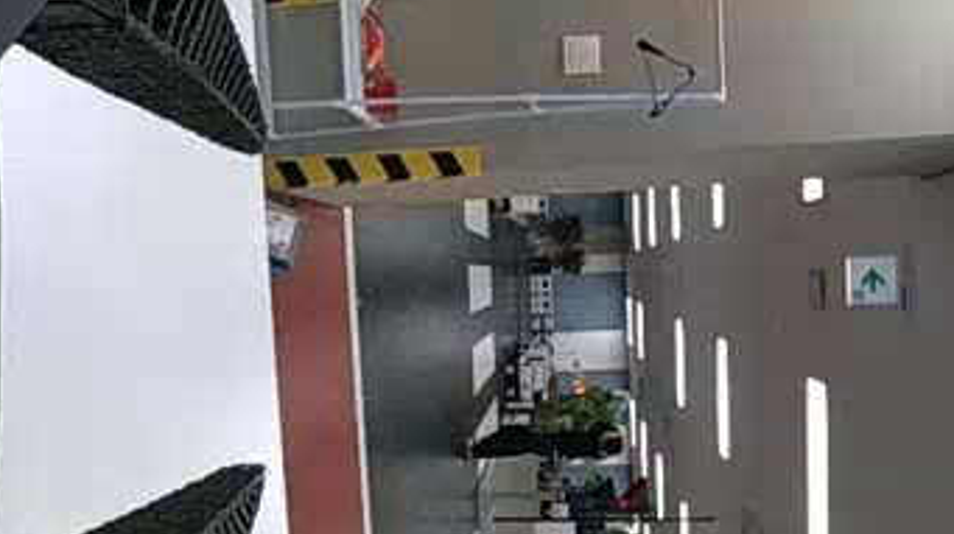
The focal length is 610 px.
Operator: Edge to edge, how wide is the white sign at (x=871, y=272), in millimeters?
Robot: 243 mm
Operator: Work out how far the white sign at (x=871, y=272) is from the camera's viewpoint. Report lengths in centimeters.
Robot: 286 cm
